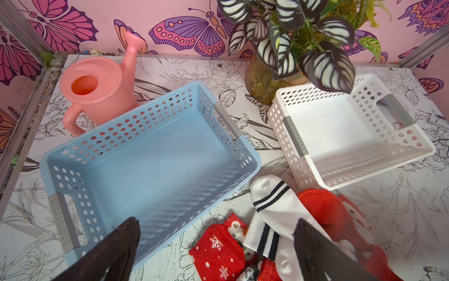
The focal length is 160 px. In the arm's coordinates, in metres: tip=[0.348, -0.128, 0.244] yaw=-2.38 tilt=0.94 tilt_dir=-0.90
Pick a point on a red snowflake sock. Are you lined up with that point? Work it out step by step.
Red snowflake sock: at (217, 255)
Spot straight below the gripper: (202, 224)
Error right in the image ≈ 0.026 m
Error up in the image ≈ -0.043 m
Image right, in the arm's axes = (cos(yaw), sin(yaw)) = (cos(-2.38), sin(-2.38)) = (-0.724, -0.690)
Image up, in the arm's axes = (-sin(yaw), cos(yaw)) = (0.690, -0.724)
Move = error right × image right + error up × image up = 0.026 × (-0.724, -0.690) + (-0.043) × (0.690, -0.724) = (-0.048, 0.013) m
Target = tip + move = (0.348, -0.128) + (-0.048, 0.013) = (0.300, -0.115) m
Length of the move = √((-0.048)² + 0.013²) = 0.050 m
Lined up (within 0.02 m)? 0.050 ≥ 0.02, so no
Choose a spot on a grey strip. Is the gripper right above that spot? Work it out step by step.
Grey strip: at (289, 126)
Spot straight below the gripper: (202, 224)
Error right in the image ≈ 0.162 m
Error up in the image ≈ 0.162 m
Image right, in the arm's axes = (cos(yaw), sin(yaw)) = (cos(-2.38), sin(-2.38)) = (-0.724, -0.690)
Image up, in the arm's axes = (-sin(yaw), cos(yaw)) = (0.690, -0.724)
Move = error right × image right + error up × image up = 0.162 × (-0.724, -0.690) + 0.162 × (0.690, -0.724) = (-0.006, -0.229) m
Target = tip + move = (0.348, -0.128) + (-0.006, -0.229) = (0.342, -0.357) m
Length of the move = √((-0.006)² + (-0.229)²) = 0.229 m
Lined up (within 0.02 m)? 0.229 ≥ 0.02, so no
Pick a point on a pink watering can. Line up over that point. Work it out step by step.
Pink watering can: at (97, 83)
Spot straight below the gripper: (202, 224)
Error right in the image ≈ -0.193 m
Error up in the image ≈ 0.202 m
Image right, in the arm's axes = (cos(yaw), sin(yaw)) = (cos(-2.38), sin(-2.38)) = (-0.724, -0.690)
Image up, in the arm's axes = (-sin(yaw), cos(yaw)) = (0.690, -0.724)
Move = error right × image right + error up × image up = -0.193 × (-0.724, -0.690) + 0.202 × (0.690, -0.724) = (0.279, -0.013) m
Target = tip + move = (0.348, -0.128) + (0.279, -0.013) = (0.627, -0.141) m
Length of the move = √(0.279² + (-0.013)²) = 0.279 m
Lined up before the move (within 0.02 m)? 0.279 ≥ 0.02, so no
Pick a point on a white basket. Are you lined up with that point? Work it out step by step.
White basket: at (340, 142)
Spot straight below the gripper: (202, 224)
Error right in the image ≈ 0.350 m
Error up in the image ≈ 0.174 m
Image right, in the arm's axes = (cos(yaw), sin(yaw)) = (cos(-2.38), sin(-2.38)) = (-0.724, -0.690)
Image up, in the arm's axes = (-sin(yaw), cos(yaw)) = (0.690, -0.724)
Move = error right × image right + error up × image up = 0.350 × (-0.724, -0.690) + 0.174 × (0.690, -0.724) = (-0.133, -0.367) m
Target = tip + move = (0.348, -0.128) + (-0.133, -0.367) = (0.215, -0.495) m
Length of the move = √((-0.133)² + (-0.367)²) = 0.390 m
Lined up (within 0.02 m)? 0.390 ≥ 0.02, so no
